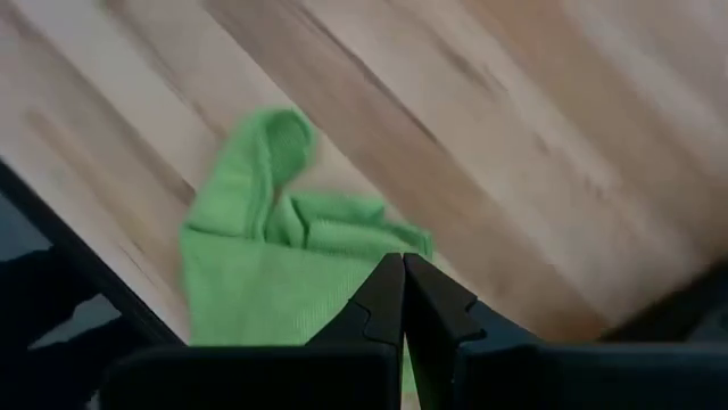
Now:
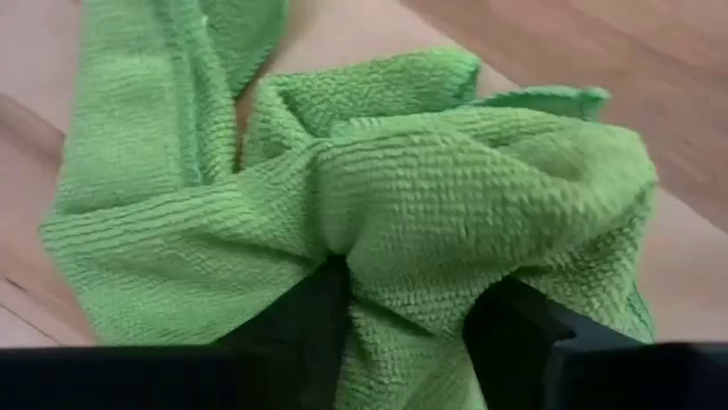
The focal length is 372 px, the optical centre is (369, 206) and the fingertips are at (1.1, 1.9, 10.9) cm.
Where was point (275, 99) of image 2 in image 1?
[290, 204]
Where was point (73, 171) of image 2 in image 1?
[198, 213]
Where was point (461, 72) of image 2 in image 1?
[373, 208]
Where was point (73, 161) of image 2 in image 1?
[199, 210]
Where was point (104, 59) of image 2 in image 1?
[225, 174]
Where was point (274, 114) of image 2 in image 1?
[290, 208]
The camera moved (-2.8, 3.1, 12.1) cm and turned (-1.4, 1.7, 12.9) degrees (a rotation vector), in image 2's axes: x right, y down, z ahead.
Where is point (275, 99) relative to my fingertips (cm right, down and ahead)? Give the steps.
Match in image 1: (290, 204)
Lens distortion: small
With the camera's turn undone = (290, 204) rotated by (1.4, -1.7, -12.9) degrees = (279, 214)
Disparity in y = 214 − 99 = 115 px
Pixels from centre = 214 − 206 = 8 px
Depth = (focal length × move down − pixels from centre × move ahead) / disparity = (372 × 3.1 − 8 × 12.1) / 115 = (1153.2 − 96.8) / 115 = 1056.4 / 115 = 9.2 cm
Right of the camera = (x − centre x) × depth / focal length = (275 − 369) × 9.2 / 372 = -2.3 cm
Down from the camera = (y − centre y) × depth / focal length = (99 − 206) × 9.2 / 372 = -2.6 cm
Offset = (right, down, depth) − fingertips = (-2.3, -2.6, 9.2) − (1.1, 1.9, 10.9) = (-3.4, -4.5, -1.7) cm
Would the fingertips close on that exact spot? no
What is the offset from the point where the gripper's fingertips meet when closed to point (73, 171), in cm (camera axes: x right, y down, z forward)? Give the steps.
Match in image 1: (198, 213)
Lens distortion: small
With the camera's turn undone = (198, 213) rotated by (1.4, -1.7, -12.9) degrees = (190, 244)
Disparity in x = 190 − 73 = 117 px
Pixels from centre = 190 − 369 = -179 px
Depth = (focal length × move right − pixels from centre × move ahead) / disparity = (372 × (-2.8) − (-179) × 12.1) / 117 = (-1041.6 − (-2165.9)) / 117 = 1124.3 / 117 = 9.6 cm
Right of the camera = (x − centre x) × depth / focal length = (73 − 369) × 9.6 / 372 = -7.6 cm
Down from the camera = (y − centre y) × depth / focal length = (171 − 206) × 9.6 / 372 = -0.9 cm
Offset = (right, down, depth) − fingertips = (-7.6, -0.9, 9.6) − (1.1, 1.9, 10.9) = (-8.7, -2.8, -1.3) cm
Would the fingertips close on that exact spot? no
